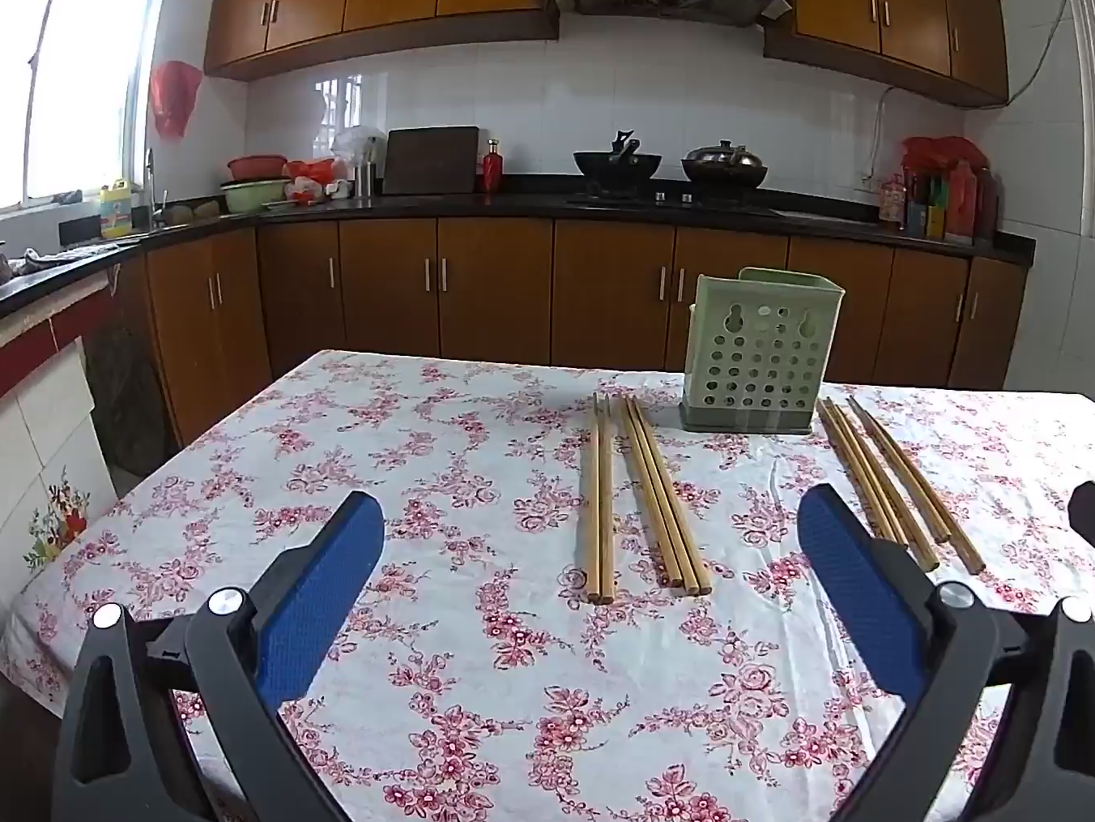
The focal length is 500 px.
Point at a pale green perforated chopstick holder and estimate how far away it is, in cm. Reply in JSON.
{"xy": [761, 354], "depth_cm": 41.4}
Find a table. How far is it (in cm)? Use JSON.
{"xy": [448, 673], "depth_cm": 19.1}
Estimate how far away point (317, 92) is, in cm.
187.6
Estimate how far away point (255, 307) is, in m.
1.56
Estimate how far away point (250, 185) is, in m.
1.69
